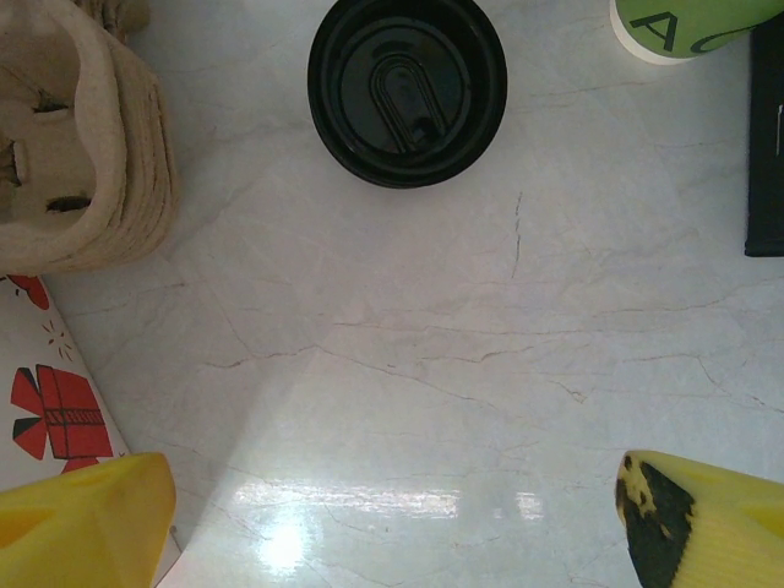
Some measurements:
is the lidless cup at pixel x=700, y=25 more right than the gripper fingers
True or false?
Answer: True
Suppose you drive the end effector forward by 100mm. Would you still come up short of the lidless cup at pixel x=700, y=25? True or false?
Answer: True
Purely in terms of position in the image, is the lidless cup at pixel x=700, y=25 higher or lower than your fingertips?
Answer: Higher
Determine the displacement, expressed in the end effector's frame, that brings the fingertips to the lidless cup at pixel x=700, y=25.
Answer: 130mm right; 86mm up; 164mm forward
